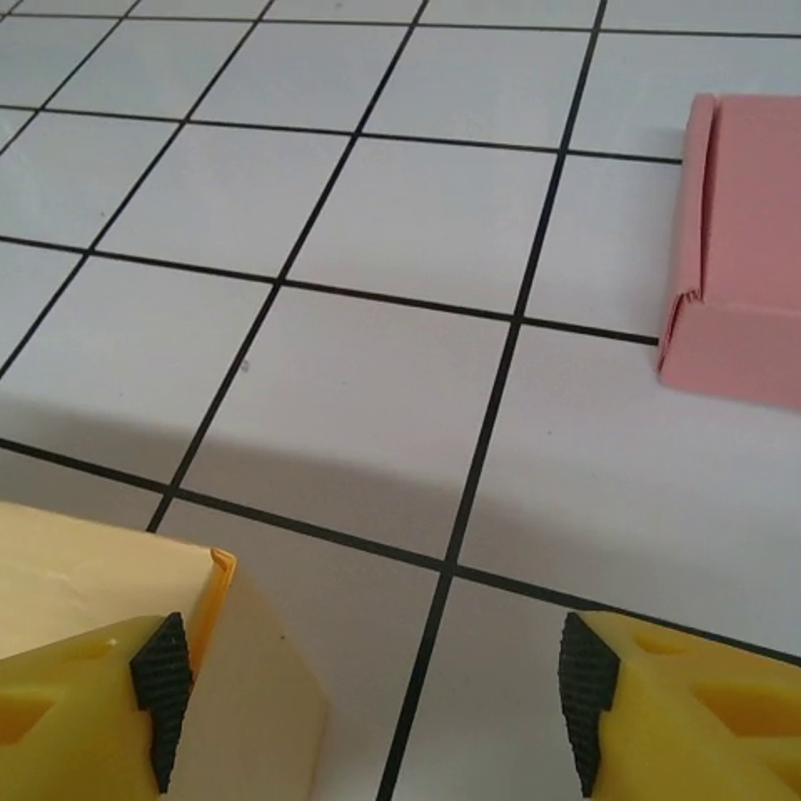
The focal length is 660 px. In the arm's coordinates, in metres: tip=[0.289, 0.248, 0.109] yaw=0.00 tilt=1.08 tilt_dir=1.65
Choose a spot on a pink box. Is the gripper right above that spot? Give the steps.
Pink box: pixel (780, 316)
Spot straight below the gripper: (430, 751)
Gap right in the picture ≈ 0.110 m
Gap up in the picture ≈ 0.101 m
Picture right, in the arm's axes = (cos(yaw), sin(yaw)) = (cos(0.00), sin(0.00)) = (1.000, 0.000)
Picture up, in the arm's axes = (-sin(yaw), cos(yaw)) = (0.000, 1.000)
Move = gap right × picture right + gap up × picture up = 0.110 × (1.000, 0.000) + 0.101 × (0.000, 1.000) = (0.110, 0.101) m
Goal = tip + move = (0.289, 0.248) + (0.110, 0.101) = (0.399, 0.349) m
Length of the move = √(0.110² + 0.101²) = 0.149 m
Lined up (within 0.02 m)? 0.149 ≥ 0.02, so no
